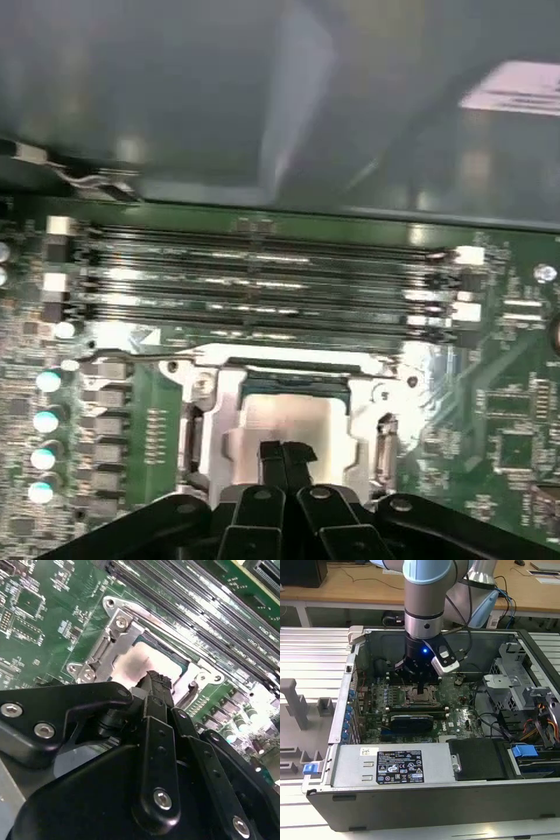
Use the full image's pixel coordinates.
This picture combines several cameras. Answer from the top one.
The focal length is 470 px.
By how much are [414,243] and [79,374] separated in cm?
14.0

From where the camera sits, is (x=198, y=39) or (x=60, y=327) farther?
(x=60, y=327)

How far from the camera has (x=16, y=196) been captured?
17.4 centimetres

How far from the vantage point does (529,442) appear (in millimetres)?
190

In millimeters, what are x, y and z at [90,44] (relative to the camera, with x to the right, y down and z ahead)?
(-31, -39, 75)

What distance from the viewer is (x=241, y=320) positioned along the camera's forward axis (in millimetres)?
179

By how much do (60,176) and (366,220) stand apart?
114 mm

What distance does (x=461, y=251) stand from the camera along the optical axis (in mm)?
172

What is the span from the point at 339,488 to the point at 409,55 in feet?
0.33

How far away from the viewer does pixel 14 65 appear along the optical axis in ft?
0.27

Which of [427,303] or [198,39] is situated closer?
[198,39]

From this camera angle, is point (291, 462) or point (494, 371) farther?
point (494, 371)

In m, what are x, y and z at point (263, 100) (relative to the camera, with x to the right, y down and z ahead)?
(-0.003, -0.036, 0.091)

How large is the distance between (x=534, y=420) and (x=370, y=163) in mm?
136

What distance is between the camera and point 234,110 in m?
0.10

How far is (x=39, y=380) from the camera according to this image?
0.17 metres

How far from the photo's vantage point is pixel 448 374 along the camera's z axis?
18.7 cm
